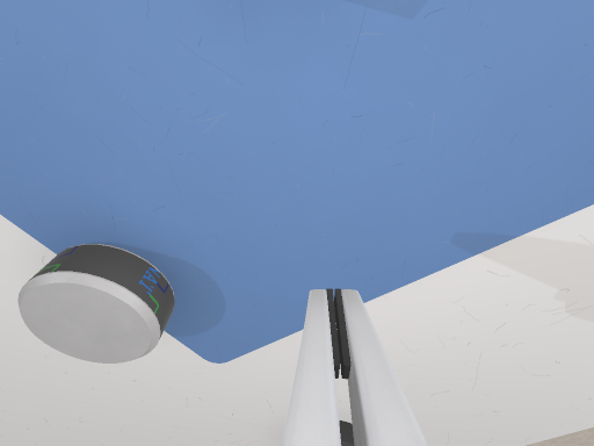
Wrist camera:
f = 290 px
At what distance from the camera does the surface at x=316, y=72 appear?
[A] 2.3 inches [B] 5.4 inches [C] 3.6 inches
B

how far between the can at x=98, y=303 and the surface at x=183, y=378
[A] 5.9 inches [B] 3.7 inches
A

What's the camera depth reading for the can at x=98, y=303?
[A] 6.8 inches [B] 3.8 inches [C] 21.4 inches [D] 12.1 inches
A

